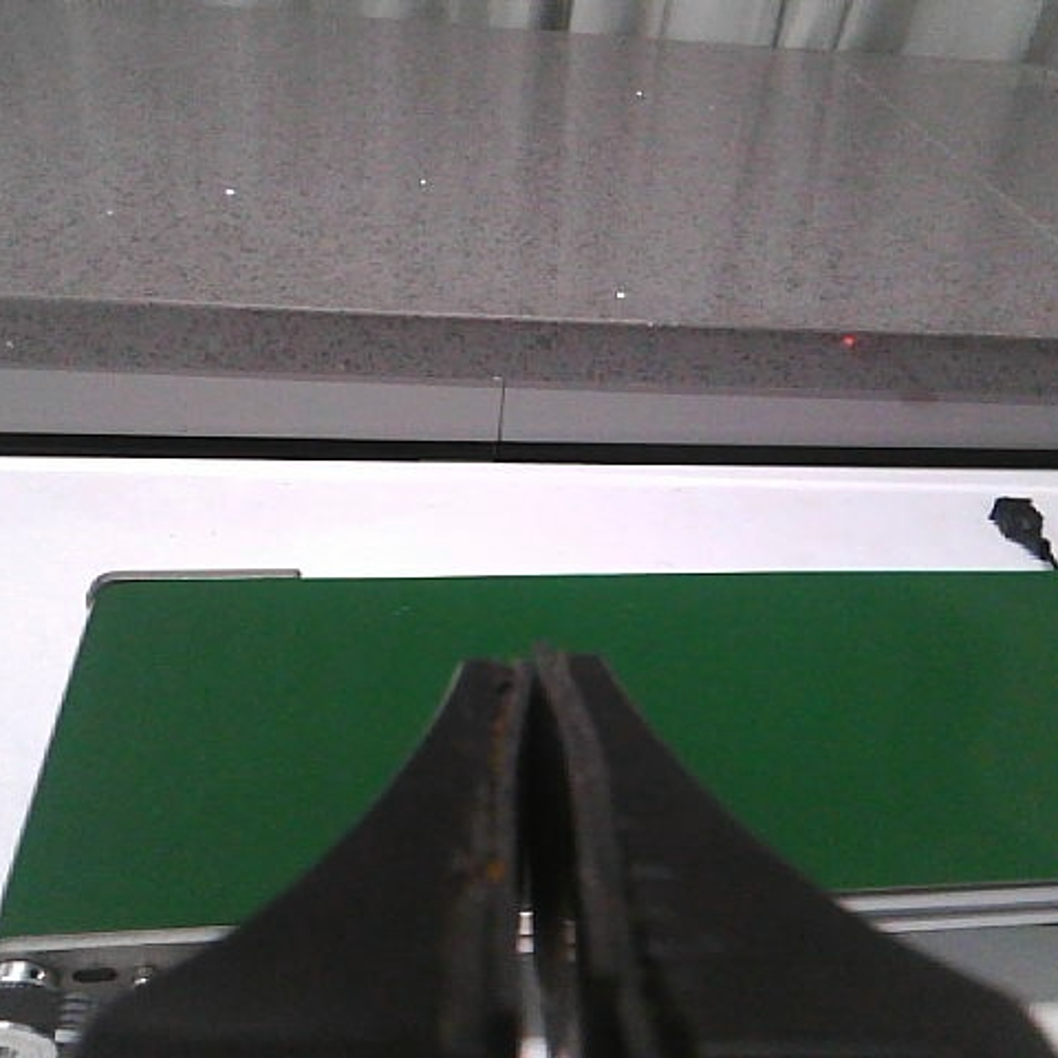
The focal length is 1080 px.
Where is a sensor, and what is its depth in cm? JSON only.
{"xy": [1019, 521], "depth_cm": 61.0}
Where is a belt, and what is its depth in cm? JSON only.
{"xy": [479, 728], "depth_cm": 10.2}
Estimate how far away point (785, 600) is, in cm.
44.6
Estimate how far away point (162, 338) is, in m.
0.564
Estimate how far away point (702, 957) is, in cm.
6.4
